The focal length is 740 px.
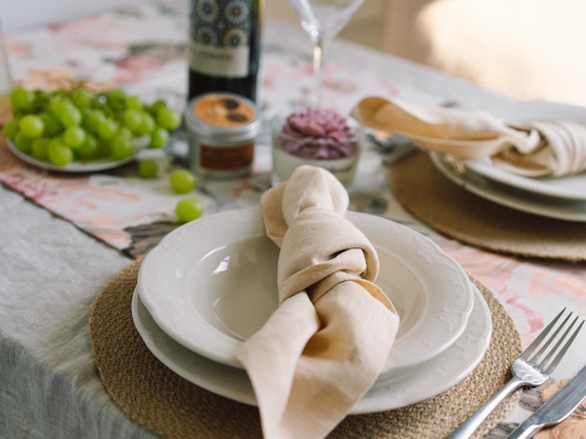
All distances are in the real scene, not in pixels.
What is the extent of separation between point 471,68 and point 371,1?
166cm

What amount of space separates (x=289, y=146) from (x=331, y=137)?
0.05 meters

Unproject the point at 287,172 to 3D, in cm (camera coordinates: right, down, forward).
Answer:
(-1, -6, 87)

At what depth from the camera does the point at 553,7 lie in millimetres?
1958

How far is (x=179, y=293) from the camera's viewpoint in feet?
1.91

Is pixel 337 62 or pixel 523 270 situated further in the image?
pixel 337 62

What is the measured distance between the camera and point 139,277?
0.58 meters

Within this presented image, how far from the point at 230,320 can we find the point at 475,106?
58 centimetres

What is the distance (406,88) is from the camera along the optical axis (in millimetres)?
1206

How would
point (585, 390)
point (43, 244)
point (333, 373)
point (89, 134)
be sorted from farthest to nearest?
point (89, 134)
point (43, 244)
point (585, 390)
point (333, 373)

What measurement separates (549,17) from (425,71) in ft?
2.77

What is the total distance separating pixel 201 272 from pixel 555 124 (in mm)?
523

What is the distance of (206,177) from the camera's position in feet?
3.01

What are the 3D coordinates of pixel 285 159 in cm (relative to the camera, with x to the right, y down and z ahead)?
(-1, -7, 86)

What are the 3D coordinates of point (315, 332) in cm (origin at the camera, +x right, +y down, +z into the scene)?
(2, 8, 52)

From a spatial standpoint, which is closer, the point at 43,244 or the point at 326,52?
the point at 43,244

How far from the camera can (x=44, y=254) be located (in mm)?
735

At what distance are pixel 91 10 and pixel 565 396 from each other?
121 centimetres

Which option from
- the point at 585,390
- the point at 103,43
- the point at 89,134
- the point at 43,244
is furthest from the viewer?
the point at 103,43

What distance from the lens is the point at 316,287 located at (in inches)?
22.3

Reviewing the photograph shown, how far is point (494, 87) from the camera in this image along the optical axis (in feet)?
6.41

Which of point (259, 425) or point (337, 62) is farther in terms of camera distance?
point (337, 62)

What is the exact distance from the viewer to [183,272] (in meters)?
0.62
